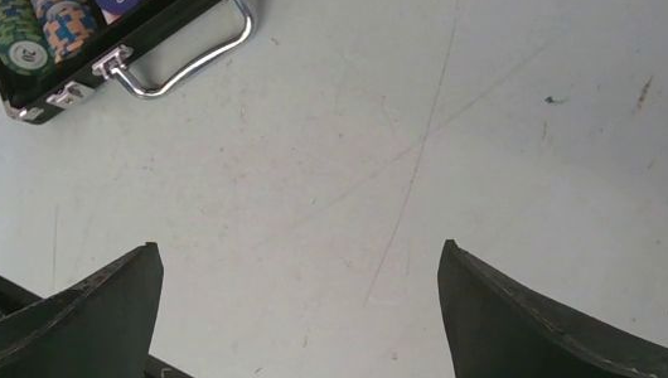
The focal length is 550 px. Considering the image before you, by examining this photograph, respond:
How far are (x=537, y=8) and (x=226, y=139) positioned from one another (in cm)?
21.9

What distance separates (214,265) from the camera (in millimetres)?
379

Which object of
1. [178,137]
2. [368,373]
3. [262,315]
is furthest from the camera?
[178,137]

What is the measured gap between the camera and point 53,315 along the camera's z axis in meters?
0.090

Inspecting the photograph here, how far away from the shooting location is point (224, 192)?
38.2 centimetres

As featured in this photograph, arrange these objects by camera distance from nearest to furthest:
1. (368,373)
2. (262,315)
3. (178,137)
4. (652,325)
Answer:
(652,325), (368,373), (262,315), (178,137)

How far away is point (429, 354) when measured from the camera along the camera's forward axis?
335mm

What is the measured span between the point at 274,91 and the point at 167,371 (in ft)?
0.704

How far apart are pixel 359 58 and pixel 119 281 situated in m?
0.282

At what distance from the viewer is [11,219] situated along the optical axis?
0.432m

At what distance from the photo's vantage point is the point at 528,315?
3.77 inches

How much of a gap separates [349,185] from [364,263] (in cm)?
5.2

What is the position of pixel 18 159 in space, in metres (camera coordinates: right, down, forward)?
(-0.263, -0.025, 0.436)

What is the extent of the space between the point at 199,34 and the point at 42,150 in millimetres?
165

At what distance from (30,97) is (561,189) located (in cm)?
37.1

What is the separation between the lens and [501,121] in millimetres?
337

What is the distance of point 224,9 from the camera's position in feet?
1.288

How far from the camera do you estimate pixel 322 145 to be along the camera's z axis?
14.42 inches

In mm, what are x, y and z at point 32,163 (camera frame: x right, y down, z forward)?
(-248, -21, 432)

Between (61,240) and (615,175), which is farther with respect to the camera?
(61,240)

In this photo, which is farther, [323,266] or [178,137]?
[178,137]

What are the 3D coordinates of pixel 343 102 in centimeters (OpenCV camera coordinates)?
(0.6, -5.7, 36.5)

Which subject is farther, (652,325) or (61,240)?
(61,240)
